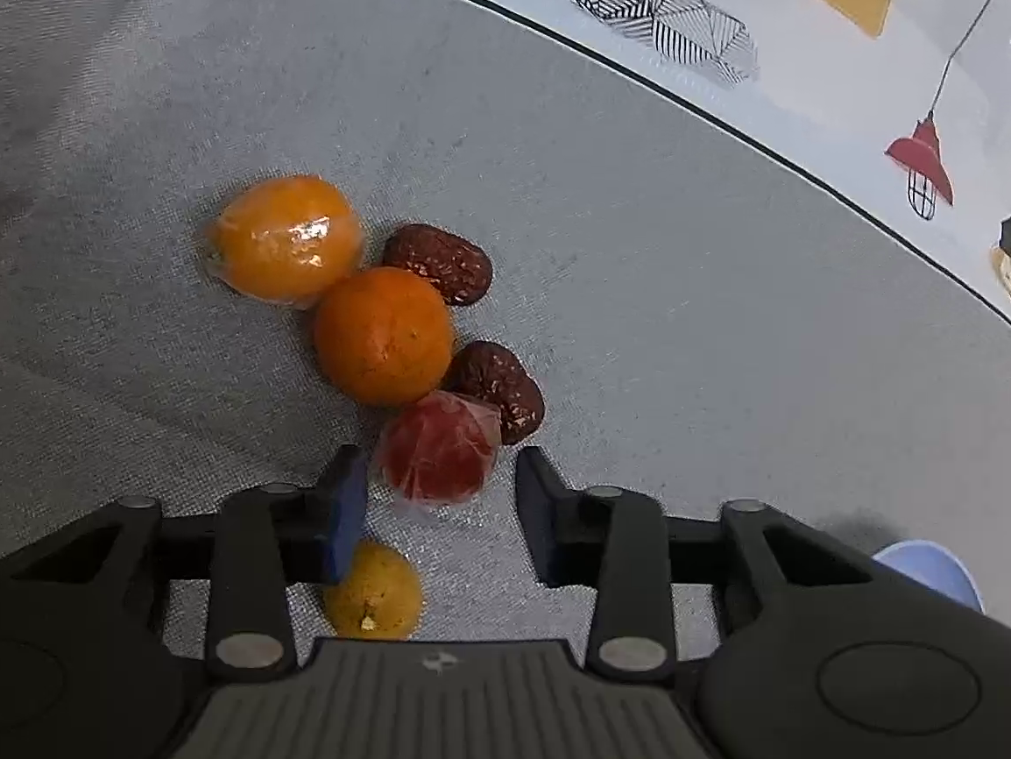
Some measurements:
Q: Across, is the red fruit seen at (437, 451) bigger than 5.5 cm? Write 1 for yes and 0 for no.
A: 0
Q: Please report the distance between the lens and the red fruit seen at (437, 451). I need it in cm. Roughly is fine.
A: I'd estimate 17 cm.
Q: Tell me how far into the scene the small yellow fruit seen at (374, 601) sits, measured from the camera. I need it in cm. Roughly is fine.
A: I'd estimate 15 cm.
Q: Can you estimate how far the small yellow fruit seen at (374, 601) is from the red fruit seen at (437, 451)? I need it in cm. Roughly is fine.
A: Looks like 4 cm.
